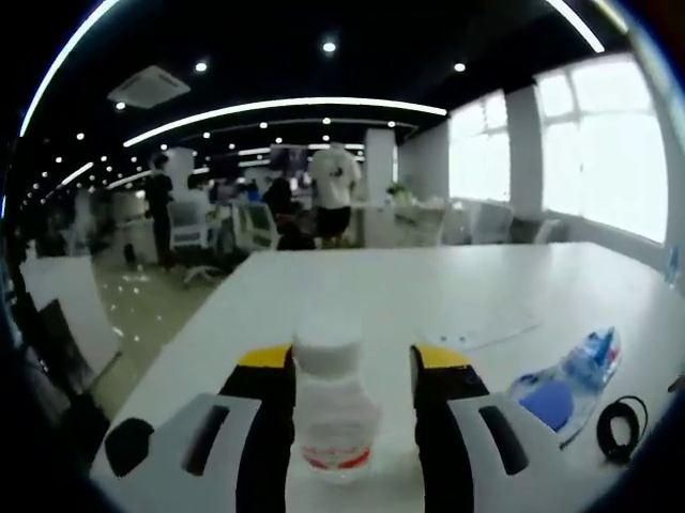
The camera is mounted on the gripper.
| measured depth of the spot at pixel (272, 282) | 560 millimetres |
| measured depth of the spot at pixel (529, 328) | 319 millimetres |
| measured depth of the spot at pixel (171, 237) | 1964 millimetres |
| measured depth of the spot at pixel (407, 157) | 5477 millimetres |
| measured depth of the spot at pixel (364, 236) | 3024 millimetres |
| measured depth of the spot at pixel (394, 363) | 287 millimetres |
